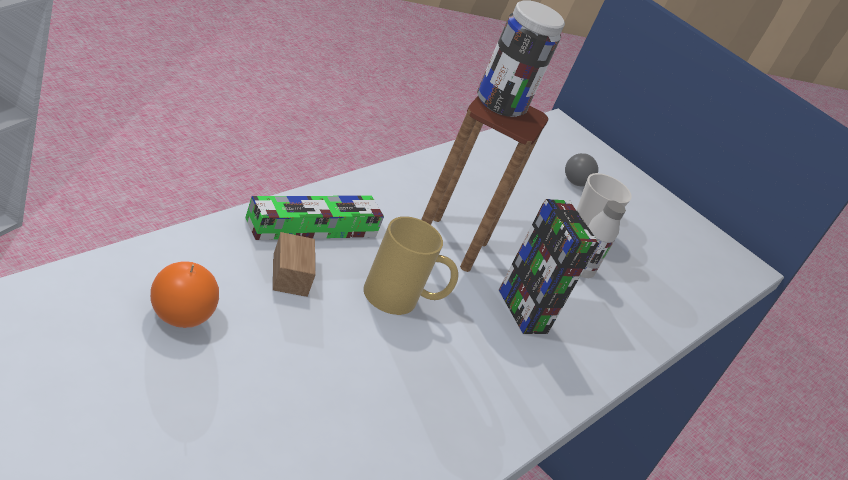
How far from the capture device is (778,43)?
4577 mm

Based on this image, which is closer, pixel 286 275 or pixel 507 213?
pixel 286 275

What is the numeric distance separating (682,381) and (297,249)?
95.5 centimetres

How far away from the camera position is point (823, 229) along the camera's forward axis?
1696 millimetres

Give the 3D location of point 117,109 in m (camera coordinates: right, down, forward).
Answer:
(-0.826, -0.352, 2.754)

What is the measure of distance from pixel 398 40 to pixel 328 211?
93.07 inches

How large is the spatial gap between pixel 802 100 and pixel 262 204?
0.911 metres

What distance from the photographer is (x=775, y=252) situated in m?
1.761

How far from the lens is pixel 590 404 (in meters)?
1.329

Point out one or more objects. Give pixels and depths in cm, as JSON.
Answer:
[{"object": "block", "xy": [294, 264], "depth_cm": 128.2}]

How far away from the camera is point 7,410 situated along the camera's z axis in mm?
1021

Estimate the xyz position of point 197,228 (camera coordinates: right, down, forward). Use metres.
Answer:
(-0.296, -0.015, 1.336)

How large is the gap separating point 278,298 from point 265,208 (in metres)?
0.136

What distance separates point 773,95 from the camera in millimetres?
1692

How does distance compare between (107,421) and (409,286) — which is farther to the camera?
(409,286)

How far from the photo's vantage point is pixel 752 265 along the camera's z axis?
1755 millimetres

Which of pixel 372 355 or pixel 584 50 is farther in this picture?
pixel 584 50

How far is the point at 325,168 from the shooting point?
287.2cm
